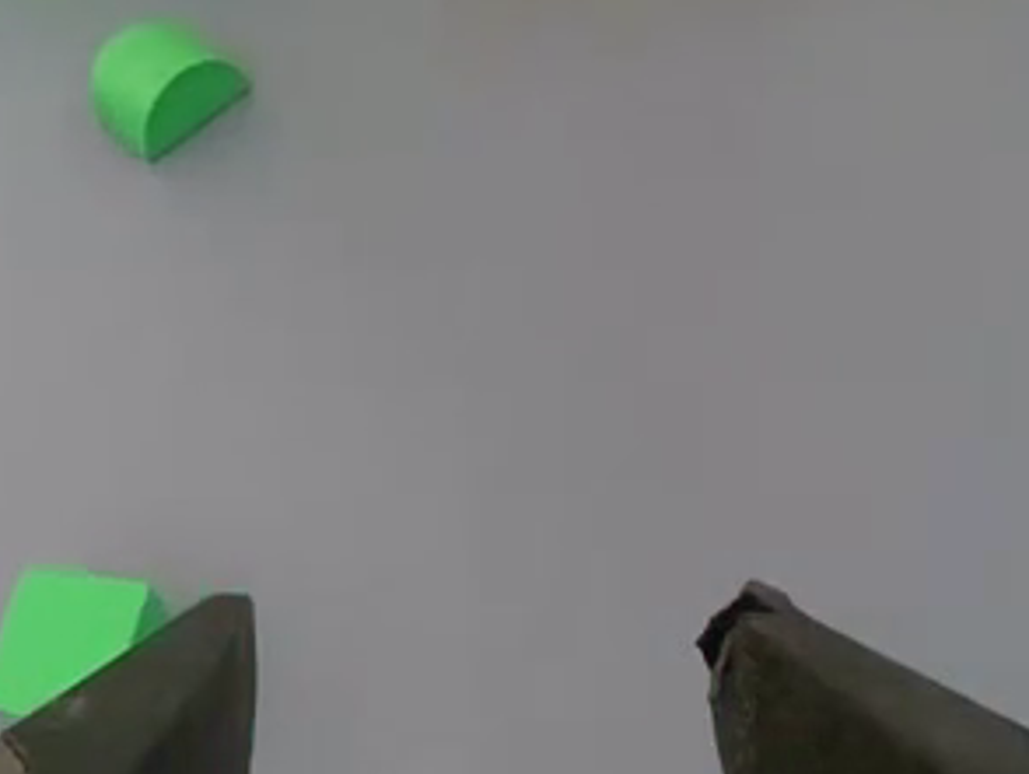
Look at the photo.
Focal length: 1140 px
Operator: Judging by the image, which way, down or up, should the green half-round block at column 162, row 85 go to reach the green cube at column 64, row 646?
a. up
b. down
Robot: b
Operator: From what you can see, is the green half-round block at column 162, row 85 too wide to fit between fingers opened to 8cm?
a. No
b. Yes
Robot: a
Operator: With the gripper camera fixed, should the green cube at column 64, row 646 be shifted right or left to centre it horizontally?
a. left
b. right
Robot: b
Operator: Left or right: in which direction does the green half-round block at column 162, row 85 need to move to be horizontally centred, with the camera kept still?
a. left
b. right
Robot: b
